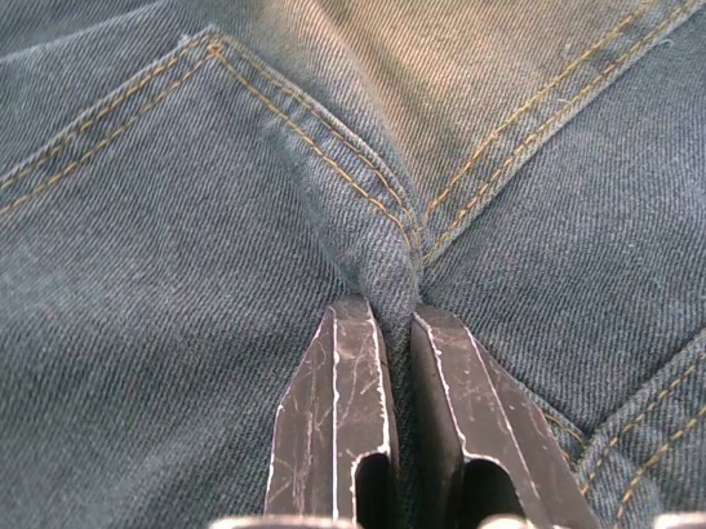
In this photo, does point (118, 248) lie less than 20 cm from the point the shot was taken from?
yes
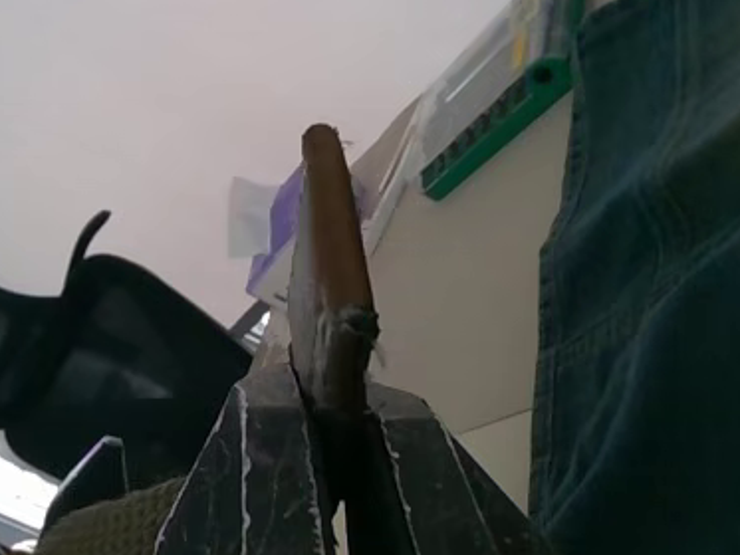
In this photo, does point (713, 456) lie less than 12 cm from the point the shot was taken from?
no
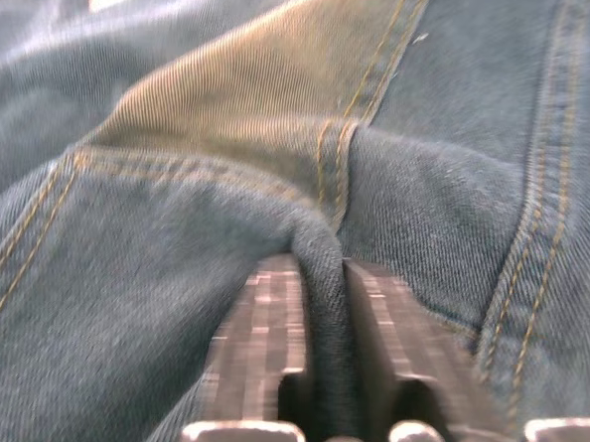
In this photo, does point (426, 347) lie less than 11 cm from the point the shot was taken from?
yes
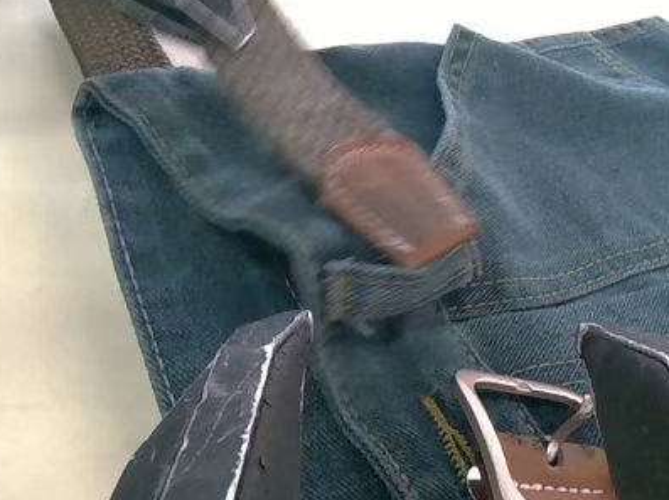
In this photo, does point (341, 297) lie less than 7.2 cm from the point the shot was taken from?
no
